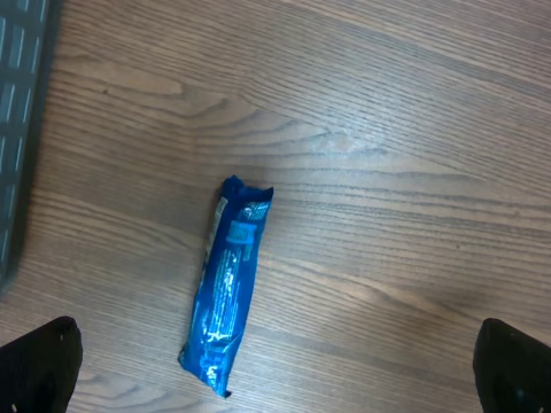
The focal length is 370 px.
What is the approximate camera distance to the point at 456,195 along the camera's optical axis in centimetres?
34.3

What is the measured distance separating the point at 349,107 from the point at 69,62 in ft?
0.789

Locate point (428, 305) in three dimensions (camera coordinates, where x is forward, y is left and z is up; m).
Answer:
(0.360, -0.148, -0.096)

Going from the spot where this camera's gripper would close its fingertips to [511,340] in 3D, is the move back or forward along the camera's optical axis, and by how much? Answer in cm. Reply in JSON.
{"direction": "back", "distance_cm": 1.7}

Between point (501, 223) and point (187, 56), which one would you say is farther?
point (501, 223)

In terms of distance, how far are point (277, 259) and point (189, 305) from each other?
0.304 feet

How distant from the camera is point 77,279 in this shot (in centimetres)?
33.9

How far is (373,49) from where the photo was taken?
0.319m

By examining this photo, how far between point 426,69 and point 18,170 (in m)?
0.342

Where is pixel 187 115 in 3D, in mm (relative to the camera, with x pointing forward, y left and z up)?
(321, 76, 79)

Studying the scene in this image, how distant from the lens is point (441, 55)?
323 millimetres

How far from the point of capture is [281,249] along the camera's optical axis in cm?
34.4

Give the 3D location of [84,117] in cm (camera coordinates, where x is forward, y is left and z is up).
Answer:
(31.7, 16.4, 7.6)

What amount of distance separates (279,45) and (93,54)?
156 mm

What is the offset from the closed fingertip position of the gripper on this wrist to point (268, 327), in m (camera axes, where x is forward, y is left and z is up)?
(0.261, 0.005, -0.082)

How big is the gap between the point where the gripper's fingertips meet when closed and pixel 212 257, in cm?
21.4

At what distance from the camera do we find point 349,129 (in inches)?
12.95

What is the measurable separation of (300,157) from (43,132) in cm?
22.3

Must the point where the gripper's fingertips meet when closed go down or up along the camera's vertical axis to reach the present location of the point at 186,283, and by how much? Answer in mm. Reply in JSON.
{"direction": "down", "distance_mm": 38}

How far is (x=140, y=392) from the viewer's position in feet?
1.185

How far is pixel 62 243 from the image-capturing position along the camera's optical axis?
333 mm

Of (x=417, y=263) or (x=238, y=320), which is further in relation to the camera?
(x=417, y=263)

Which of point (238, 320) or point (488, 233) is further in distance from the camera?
point (488, 233)

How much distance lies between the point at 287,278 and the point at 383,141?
152 millimetres

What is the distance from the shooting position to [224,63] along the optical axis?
31.6cm
